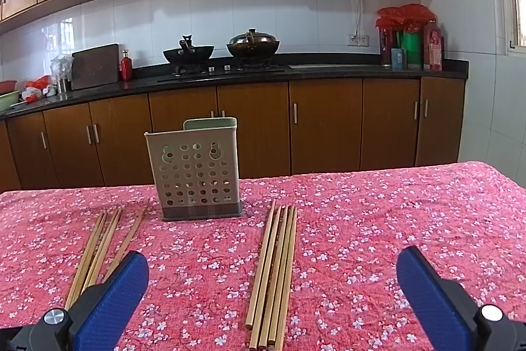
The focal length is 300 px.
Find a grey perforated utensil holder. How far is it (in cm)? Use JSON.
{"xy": [194, 162], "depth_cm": 42.8}
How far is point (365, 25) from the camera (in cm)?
202.8
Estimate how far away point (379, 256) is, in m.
0.347
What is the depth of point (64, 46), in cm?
184.9
